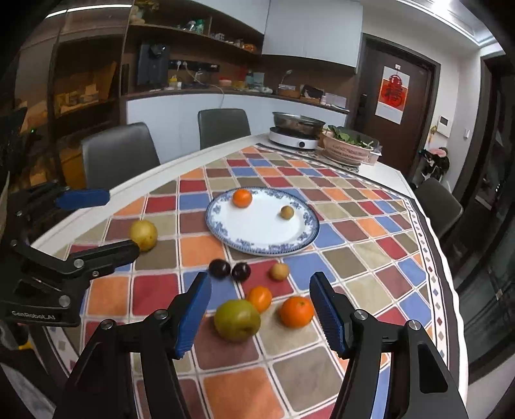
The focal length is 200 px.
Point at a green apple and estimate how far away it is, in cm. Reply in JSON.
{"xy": [237, 319], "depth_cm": 17.7}
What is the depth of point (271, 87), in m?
1.97
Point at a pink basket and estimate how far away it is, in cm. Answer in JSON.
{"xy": [344, 151], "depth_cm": 73.4}
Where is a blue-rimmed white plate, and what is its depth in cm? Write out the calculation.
Position in the image: (256, 228)
Endpoints: (205, 214), (319, 228)
Size in pixels = √((319 − 205)² + (228 − 214)²) = 115 px
Physical size ≈ 21.3 cm
Distance from the camera = focal length × physical size ÷ size in pixels = 200 × 21.3 ÷ 115 = 37.0 cm
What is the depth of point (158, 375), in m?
0.04
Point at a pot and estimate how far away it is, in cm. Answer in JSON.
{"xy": [306, 125], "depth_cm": 76.2}
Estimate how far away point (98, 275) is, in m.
0.09
